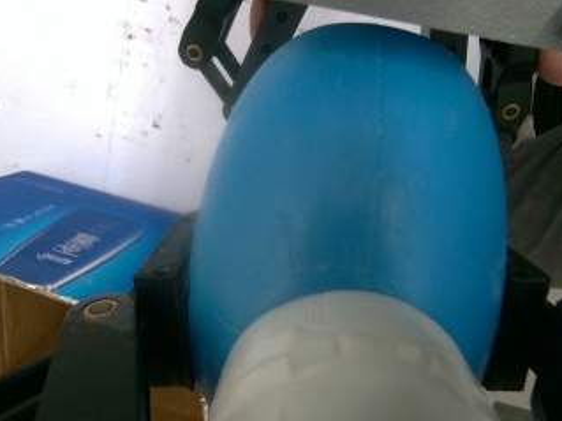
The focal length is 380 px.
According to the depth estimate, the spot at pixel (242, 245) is 6.6 centimetres from the camera.
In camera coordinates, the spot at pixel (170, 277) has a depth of 7.3 centimetres.
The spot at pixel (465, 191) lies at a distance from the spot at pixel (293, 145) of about 3.1 centimetres.
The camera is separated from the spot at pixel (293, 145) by 6.5 centimetres.
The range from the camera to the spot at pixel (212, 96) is 33.8 centimetres.
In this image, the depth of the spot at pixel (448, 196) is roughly 6.4 centimetres.
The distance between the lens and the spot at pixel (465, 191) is 6.5 centimetres.
